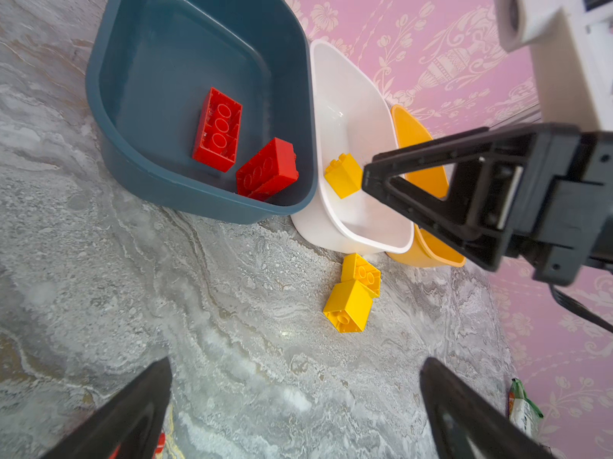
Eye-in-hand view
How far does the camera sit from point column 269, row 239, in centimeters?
25.6 cm from the camera.
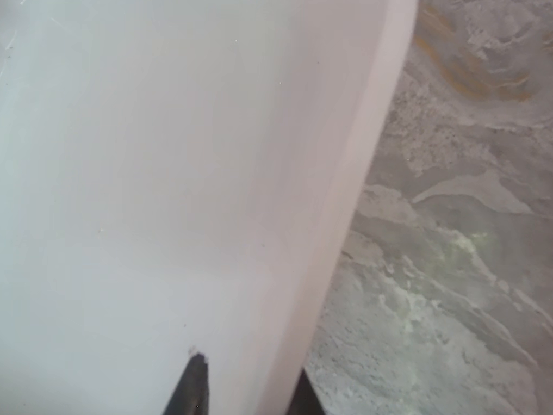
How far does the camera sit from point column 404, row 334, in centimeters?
14.2 cm from the camera.
